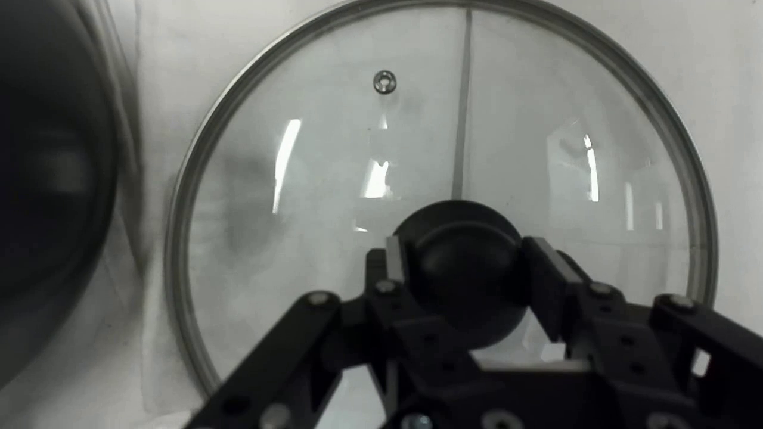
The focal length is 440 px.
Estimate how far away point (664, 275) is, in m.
0.198
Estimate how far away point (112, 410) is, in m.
0.213
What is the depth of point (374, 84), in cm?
19.4
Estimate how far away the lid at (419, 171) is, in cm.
18.7
